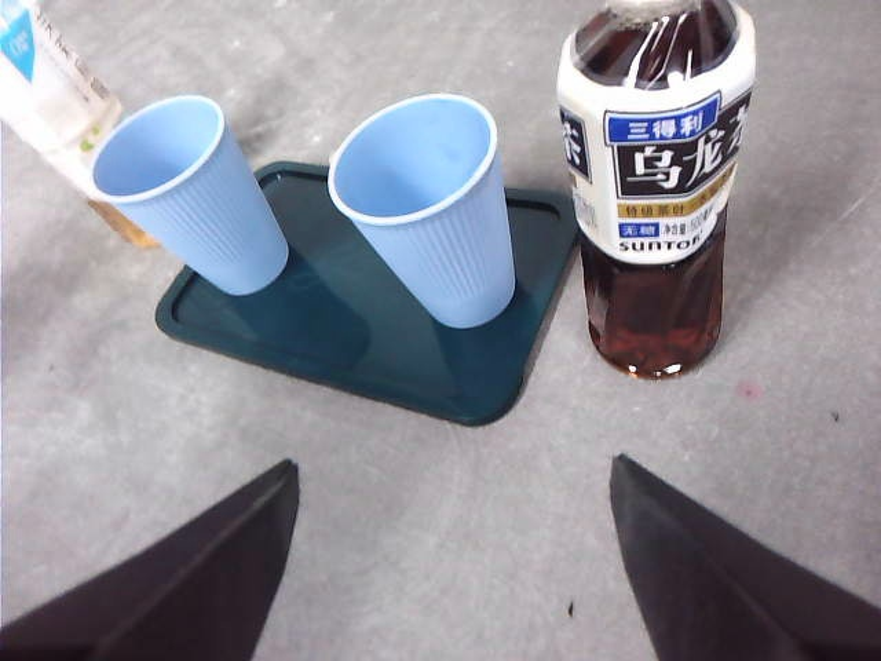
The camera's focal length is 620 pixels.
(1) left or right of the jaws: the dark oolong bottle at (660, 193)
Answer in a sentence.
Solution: To line up with the dark oolong bottle at (660, 193), the gripper must shift right.
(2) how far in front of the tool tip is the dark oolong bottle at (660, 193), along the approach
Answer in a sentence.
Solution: In the pointing direction, the distance still to close between the jaws and the dark oolong bottle at (660, 193) is 10.2 centimetres.
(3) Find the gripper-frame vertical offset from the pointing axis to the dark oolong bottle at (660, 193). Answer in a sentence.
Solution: The TCP, moving up or down in gripper coordinates to center on the dark oolong bottle at (660, 193), needs to go 4.0 centimetres up.
